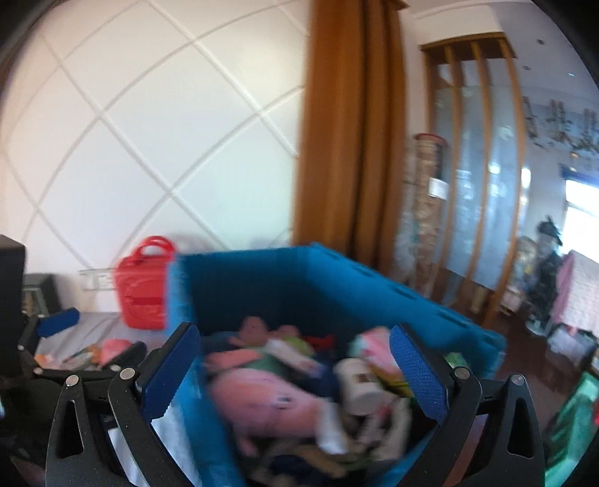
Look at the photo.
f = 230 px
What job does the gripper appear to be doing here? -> Picking up or sorting toys
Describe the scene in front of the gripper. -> A large blue bin holding a jumble of soft toys and other items sits in front of the gripper, with a red case-like item with a handle to its left. Behind it are a white wall with a diamond pattern and some brown vertical panels or curtains. On the right, the view opens into another part of the room with a bright window.
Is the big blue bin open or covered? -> Open
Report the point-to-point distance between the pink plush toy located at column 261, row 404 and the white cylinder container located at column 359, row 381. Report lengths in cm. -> 12.1
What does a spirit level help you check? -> Whether a surface is level or plumb
